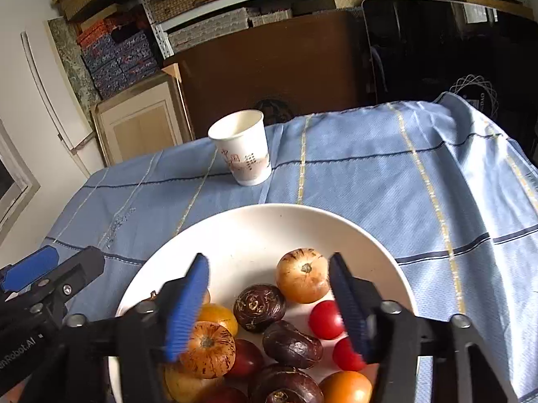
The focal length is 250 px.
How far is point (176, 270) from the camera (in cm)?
24.0
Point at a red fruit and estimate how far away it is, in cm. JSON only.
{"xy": [248, 361], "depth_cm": 14.6}
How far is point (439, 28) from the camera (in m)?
0.67
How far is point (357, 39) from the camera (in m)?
0.86
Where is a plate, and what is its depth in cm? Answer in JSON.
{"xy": [244, 242], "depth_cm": 25.5}
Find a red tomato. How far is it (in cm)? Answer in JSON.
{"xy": [326, 322], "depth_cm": 15.4}
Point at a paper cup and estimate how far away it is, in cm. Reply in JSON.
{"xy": [239, 135], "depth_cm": 28.8}
